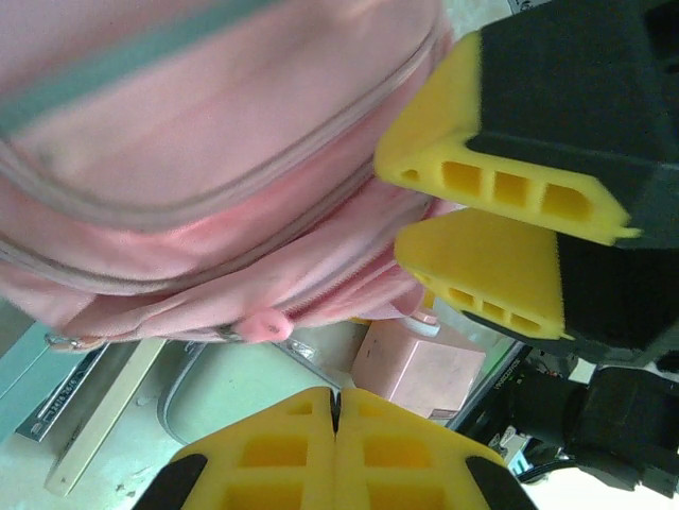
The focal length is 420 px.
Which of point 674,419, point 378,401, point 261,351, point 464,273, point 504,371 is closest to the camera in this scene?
point 378,401

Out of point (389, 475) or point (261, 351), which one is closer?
point (389, 475)

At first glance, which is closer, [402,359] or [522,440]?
[402,359]

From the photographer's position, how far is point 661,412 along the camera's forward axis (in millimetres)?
309

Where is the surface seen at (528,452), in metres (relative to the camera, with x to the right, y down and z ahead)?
(0.209, 0.212, 0.445)

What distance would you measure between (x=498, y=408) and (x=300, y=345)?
0.230 meters

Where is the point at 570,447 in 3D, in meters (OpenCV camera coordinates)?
(0.198, 0.162, 0.347)

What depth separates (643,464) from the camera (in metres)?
0.300

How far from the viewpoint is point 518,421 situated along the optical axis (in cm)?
40.8

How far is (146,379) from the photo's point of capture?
253 millimetres

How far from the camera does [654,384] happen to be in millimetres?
321

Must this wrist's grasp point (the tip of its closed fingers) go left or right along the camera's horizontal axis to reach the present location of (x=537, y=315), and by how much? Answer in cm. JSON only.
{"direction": "right", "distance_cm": 6.2}

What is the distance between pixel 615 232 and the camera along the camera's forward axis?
0.080 m

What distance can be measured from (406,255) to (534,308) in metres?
0.047

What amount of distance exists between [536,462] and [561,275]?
0.406m

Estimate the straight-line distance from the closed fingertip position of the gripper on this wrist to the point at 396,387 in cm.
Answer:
20.1

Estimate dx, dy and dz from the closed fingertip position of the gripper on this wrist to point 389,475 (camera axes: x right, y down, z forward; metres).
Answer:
(0.006, -0.003, -0.034)

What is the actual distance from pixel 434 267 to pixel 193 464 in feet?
0.356

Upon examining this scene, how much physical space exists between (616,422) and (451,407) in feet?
0.439

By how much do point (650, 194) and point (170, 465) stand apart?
91 mm

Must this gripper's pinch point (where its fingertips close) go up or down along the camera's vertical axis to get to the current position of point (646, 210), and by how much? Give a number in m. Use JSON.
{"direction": "up", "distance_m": 0.043}

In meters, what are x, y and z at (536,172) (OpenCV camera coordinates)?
(0.040, -0.016, 0.082)

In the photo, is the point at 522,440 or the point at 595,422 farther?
the point at 522,440

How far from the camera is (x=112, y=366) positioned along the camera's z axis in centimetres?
24.1

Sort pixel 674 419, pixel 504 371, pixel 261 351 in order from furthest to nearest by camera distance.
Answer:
pixel 504 371 → pixel 674 419 → pixel 261 351

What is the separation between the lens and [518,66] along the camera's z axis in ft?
0.297

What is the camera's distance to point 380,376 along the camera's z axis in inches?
11.46
